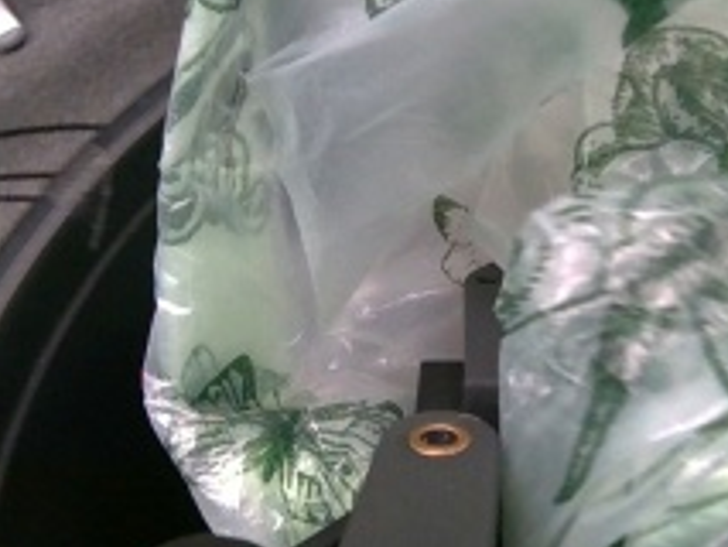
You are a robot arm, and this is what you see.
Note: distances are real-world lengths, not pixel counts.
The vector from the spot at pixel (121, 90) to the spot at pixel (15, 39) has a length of 0.274 metres.
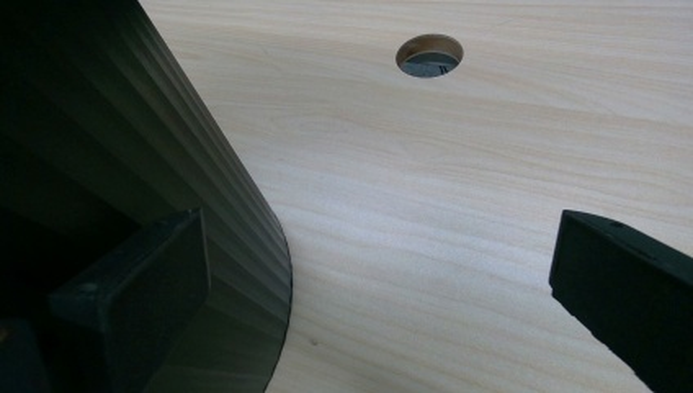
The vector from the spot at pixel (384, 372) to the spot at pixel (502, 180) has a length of 0.122 metres.
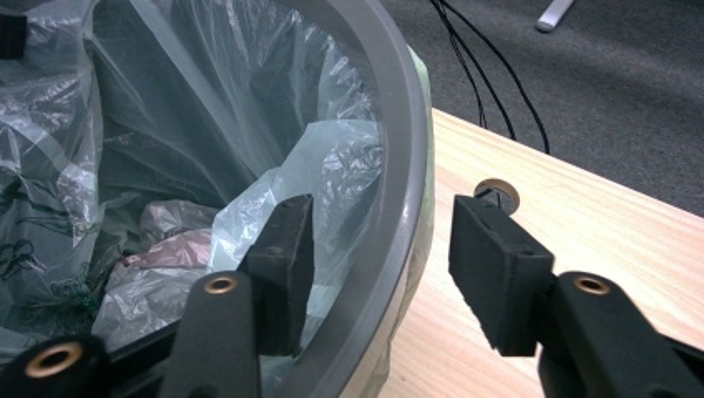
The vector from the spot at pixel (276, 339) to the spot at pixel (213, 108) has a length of 0.194 metres.
